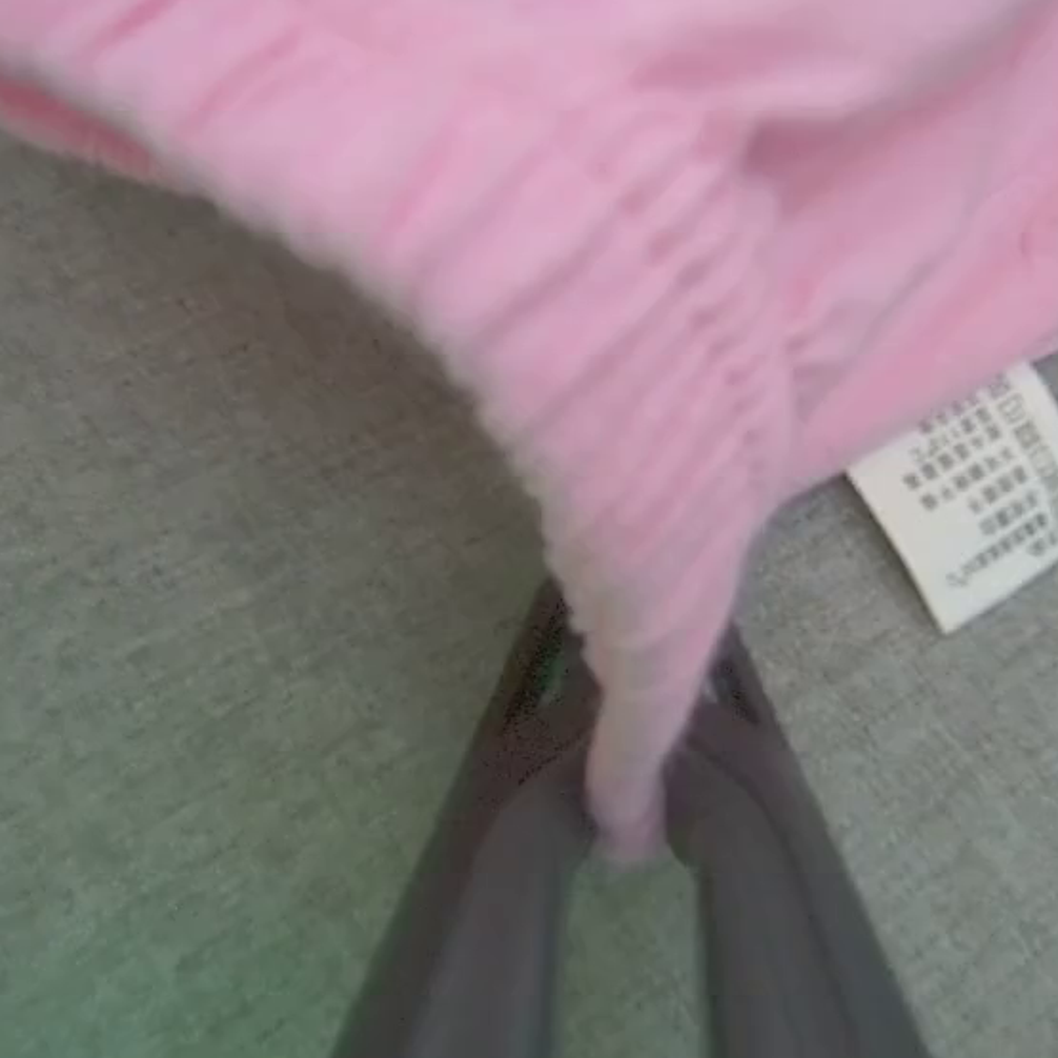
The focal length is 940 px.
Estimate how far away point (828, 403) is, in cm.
10.6
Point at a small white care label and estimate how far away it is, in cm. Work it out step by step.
Location: (980, 483)
Opposite edges: (936, 413), (1034, 576)
Size in pixels = √((1034 − 936)² + (576 − 413)²) = 190 px
Real size ≈ 2.2 cm
Distance = focal length × real size / size in pixels = 940 × 2.2 / 190 = 10.9 cm
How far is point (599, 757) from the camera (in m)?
0.079
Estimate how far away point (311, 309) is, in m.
0.107
